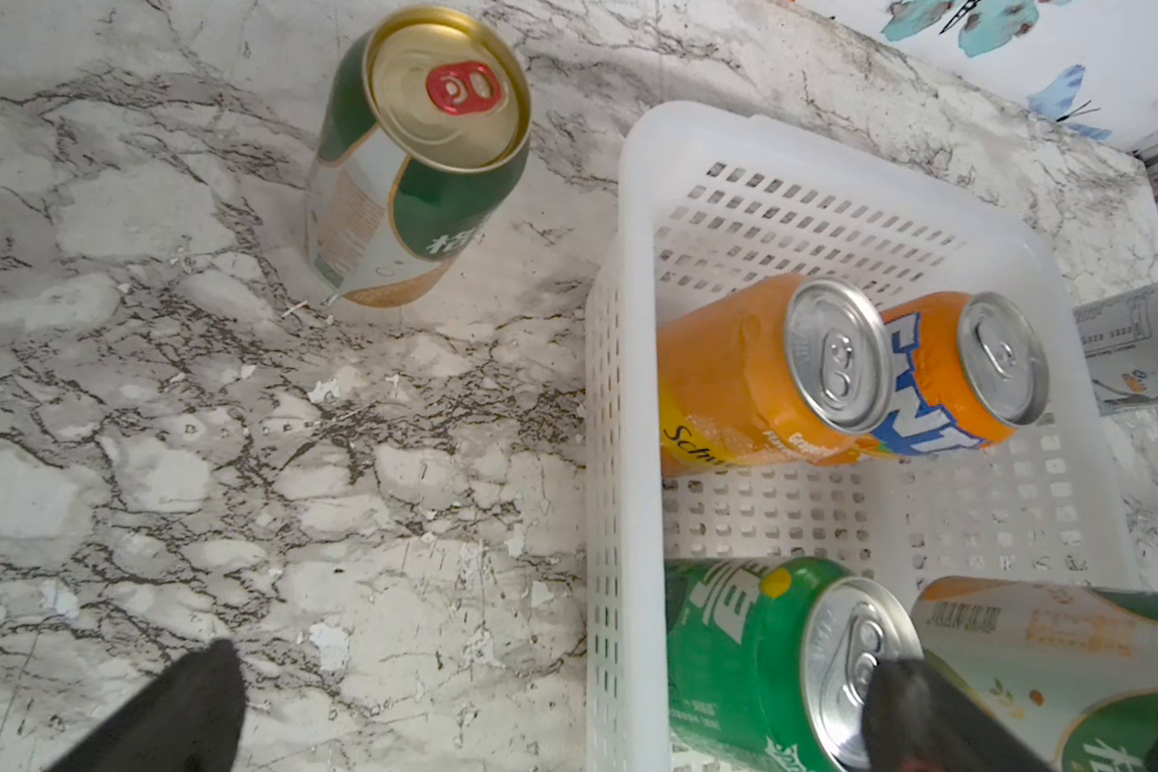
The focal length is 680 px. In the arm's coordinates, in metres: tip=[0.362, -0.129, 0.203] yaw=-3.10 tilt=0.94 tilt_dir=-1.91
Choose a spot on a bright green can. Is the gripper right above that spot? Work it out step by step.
Bright green can: at (786, 633)
Going straight down, the gripper lands at: (326, 631)
Offset right in the image ≈ 0.113 m
Offset up in the image ≈ 0.001 m
Image right, in the arm's axes = (cos(yaw), sin(yaw)) = (cos(-3.10), sin(-3.10)) = (-0.999, -0.042)
Image up, in the arm's axes = (-sin(yaw), cos(yaw)) = (0.042, -0.999)
Move = offset right * image right + offset up * image up = 0.113 * (-0.999, -0.042) + 0.001 * (0.042, -0.999) = (-0.113, -0.006) m
Goal = tip + move = (0.362, -0.129) + (-0.113, -0.006) = (0.249, -0.135) m
Length of the move = sqrt((-0.113)^2 + (-0.006)^2) = 0.113 m
Lined up (within 0.02 m)? 0.113 >= 0.02, so no
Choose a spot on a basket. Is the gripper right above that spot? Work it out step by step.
Basket: at (746, 198)
Going straight down, the gripper lands at: (326, 631)
Offset right in the image ≈ 0.146 m
Offset up in the image ≈ 0.162 m
Image right, in the arm's axes = (cos(yaw), sin(yaw)) = (cos(-3.10), sin(-3.10)) = (-0.999, -0.042)
Image up, in the arm's axes = (-sin(yaw), cos(yaw)) = (0.042, -0.999)
Move = offset right * image right + offset up * image up = 0.146 * (-0.999, -0.042) + 0.162 * (0.042, -0.999) = (-0.139, -0.168) m
Goal = tip + move = (0.362, -0.129) + (-0.139, -0.168) = (0.223, -0.297) m
Length of the move = sqrt((-0.139)^2 + (-0.168)^2) = 0.218 m
Lined up (within 0.02 m)? 0.218 >= 0.02, so no
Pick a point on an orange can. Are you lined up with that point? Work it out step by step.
Orange can: at (773, 365)
Going straight down, the gripper lands at: (326, 631)
Offset right in the image ≈ 0.116 m
Offset up in the image ≈ 0.077 m
Image right, in the arm's axes = (cos(yaw), sin(yaw)) = (cos(-3.10), sin(-3.10)) = (-0.999, -0.042)
Image up, in the arm's axes = (-sin(yaw), cos(yaw)) = (0.042, -0.999)
Move = offset right * image right + offset up * image up = 0.116 * (-0.999, -0.042) + 0.077 * (0.042, -0.999) = (-0.113, -0.082) m
Goal = tip + move = (0.362, -0.129) + (-0.113, -0.082) = (0.249, -0.211) m
Length of the move = sqrt((-0.113)^2 + (-0.082)^2) = 0.140 m
Lined up (within 0.02 m)? 0.140 >= 0.02, so no
